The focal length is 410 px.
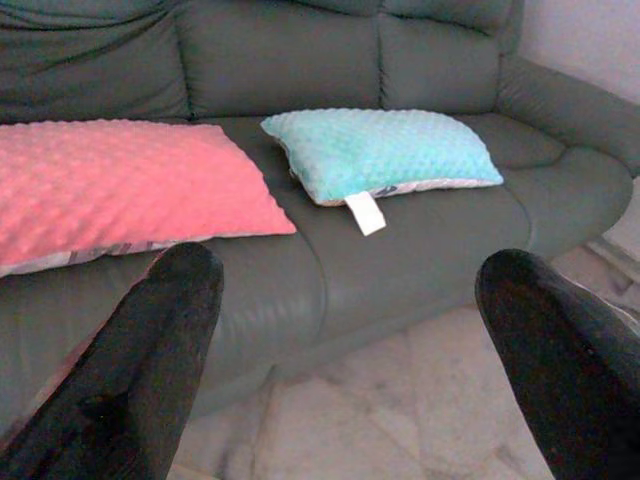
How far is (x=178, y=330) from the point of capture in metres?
0.07

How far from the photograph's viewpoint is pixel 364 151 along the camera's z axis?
2.171 ft

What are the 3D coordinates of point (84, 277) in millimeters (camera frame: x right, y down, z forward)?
(-246, 39, 421)

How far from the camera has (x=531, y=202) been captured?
875 millimetres

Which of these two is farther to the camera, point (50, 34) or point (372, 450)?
point (372, 450)

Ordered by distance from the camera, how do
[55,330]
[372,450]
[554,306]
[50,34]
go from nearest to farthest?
1. [554,306]
2. [55,330]
3. [50,34]
4. [372,450]

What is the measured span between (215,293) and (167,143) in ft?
1.50

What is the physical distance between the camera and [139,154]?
0.46 m

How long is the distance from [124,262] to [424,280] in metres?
0.46

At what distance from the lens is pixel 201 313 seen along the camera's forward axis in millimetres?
83

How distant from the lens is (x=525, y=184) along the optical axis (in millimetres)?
913

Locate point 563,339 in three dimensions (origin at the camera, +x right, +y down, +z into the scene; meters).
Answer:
(0.041, 0.017, 0.069)

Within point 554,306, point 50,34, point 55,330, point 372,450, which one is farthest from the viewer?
point 372,450

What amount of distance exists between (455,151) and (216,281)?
74.8 cm

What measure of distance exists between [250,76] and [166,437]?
894mm

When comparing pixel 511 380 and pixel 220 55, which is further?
pixel 220 55

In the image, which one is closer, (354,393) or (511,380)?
(511,380)

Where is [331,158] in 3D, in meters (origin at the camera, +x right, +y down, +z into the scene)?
(0.014, -0.126, 0.633)

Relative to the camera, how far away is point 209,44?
0.82 meters

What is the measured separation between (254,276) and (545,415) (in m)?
0.46

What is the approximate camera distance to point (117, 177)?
43.1 cm

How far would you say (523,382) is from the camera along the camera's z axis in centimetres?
7.9

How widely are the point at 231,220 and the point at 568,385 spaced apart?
0.46m
